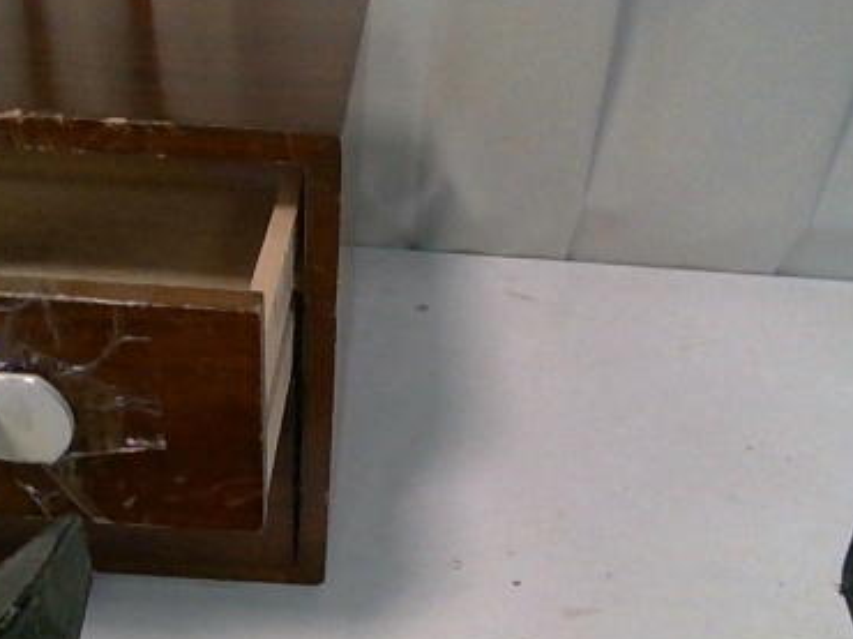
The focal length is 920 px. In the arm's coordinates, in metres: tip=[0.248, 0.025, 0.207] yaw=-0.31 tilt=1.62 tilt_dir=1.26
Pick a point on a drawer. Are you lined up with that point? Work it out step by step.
Drawer: at (169, 402)
Spot straight below the gripper: below the image
Offset right in the image ≈ -0.061 m
Offset up in the image ≈ 0.134 m
Image right, in the arm's axes = (cos(yaw), sin(yaw)) = (cos(-0.31), sin(-0.31)) = (0.952, -0.305)
Image up, in the arm's axes = (-sin(yaw), cos(yaw)) = (0.305, 0.952)
Move = offset right × image right + offset up × image up = -0.061 × (0.952, -0.305) + 0.134 × (0.305, 0.952) = (-0.017, 0.146) m
New position = tip + move = (0.248, 0.025) + (-0.017, 0.146) = (0.231, 0.171) m
Distance to move = √((-0.017)² + 0.146²) = 0.147 m
Lined up (within 0.02 m)? 0.147 ≥ 0.02, so no
